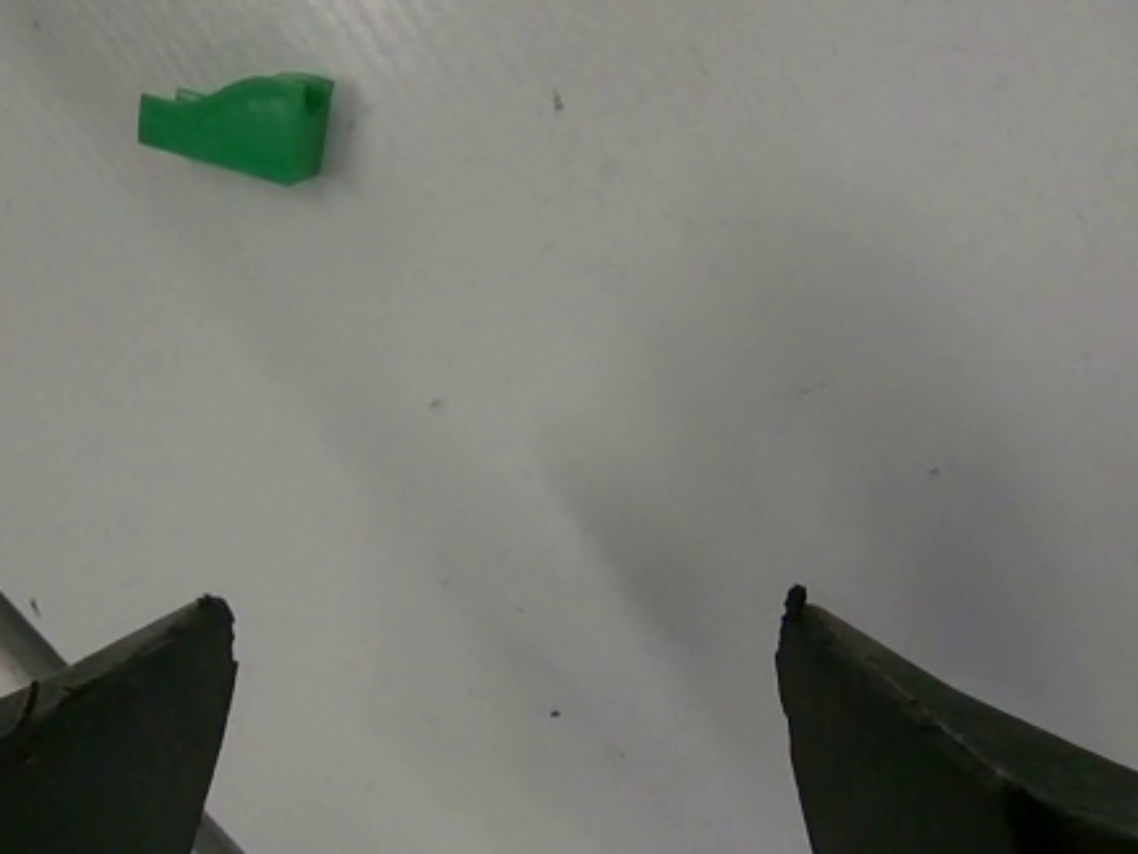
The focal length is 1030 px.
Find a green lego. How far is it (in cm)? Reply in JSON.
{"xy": [236, 126], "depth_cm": 19.4}
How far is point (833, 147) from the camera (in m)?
0.189
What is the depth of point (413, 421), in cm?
22.9
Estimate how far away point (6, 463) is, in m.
0.254
